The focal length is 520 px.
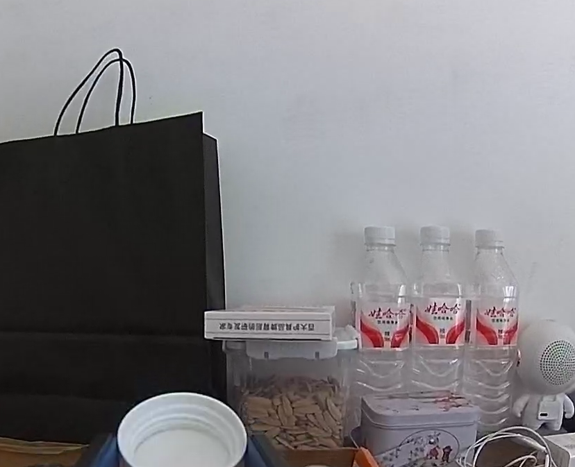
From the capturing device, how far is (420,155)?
0.575 m

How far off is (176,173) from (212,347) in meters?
0.160

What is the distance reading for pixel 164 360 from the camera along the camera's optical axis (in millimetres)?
448

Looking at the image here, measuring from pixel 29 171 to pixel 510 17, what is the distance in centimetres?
60.7

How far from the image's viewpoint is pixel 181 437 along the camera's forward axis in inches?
5.18

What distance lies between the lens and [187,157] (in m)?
0.457

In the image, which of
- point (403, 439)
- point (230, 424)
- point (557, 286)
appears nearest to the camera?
point (230, 424)

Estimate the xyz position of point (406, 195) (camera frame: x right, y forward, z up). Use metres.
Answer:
(0.134, 0.572, 0.045)

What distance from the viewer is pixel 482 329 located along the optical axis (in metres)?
0.512

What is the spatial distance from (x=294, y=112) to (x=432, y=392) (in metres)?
0.334

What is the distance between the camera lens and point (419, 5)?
59.0 centimetres

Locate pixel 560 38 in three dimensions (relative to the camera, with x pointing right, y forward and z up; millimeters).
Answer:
(373, 589, 271)

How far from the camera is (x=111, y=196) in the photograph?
46.7cm

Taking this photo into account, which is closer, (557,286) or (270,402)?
(270,402)

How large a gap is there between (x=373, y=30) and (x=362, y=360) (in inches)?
14.94

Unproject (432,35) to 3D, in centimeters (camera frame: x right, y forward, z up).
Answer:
(18.5, 58.6, 24.5)

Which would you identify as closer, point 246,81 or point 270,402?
point 270,402

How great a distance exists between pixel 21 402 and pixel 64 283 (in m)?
0.133

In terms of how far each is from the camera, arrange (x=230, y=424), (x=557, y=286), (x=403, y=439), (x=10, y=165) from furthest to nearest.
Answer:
(x=557, y=286), (x=10, y=165), (x=403, y=439), (x=230, y=424)

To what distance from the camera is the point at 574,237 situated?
569mm

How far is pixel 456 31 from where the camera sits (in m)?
0.587

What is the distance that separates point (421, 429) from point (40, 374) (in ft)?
1.200

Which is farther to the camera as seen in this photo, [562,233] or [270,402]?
[562,233]
